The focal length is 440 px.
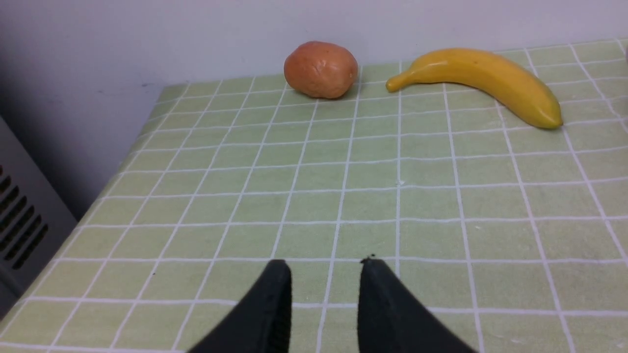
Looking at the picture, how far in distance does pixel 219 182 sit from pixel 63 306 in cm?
15.5

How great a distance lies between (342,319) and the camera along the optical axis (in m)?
0.27

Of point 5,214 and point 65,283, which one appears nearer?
point 65,283

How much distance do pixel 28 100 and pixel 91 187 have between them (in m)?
0.16

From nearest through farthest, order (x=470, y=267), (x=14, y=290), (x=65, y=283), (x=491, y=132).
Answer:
(x=470, y=267) → (x=65, y=283) → (x=491, y=132) → (x=14, y=290)

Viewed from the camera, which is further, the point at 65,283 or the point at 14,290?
the point at 14,290

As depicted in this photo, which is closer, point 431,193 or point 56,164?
point 431,193

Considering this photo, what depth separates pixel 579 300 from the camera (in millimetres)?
257

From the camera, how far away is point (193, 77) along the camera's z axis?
57.1cm

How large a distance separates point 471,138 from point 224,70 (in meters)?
0.32

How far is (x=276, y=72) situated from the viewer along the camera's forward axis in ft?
1.83

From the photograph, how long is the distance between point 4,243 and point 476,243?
509mm

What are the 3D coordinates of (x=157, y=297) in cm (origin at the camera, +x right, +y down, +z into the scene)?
(-11.1, 8.2, 31.3)

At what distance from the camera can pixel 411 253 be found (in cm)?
30.5

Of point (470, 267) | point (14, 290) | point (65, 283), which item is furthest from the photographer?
point (14, 290)

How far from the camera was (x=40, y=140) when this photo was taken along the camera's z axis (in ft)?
2.17

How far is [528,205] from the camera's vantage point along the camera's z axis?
321 millimetres

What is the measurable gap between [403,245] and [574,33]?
1.165 ft

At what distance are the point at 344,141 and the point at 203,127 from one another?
0.547ft

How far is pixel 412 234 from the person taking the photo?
31.8cm

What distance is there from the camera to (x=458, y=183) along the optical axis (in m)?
0.35

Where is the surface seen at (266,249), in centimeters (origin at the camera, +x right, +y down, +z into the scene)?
(-3.7, 5.1, 33.1)

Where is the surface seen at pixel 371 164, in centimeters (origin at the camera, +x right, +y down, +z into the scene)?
(4.8, -1.5, 38.8)
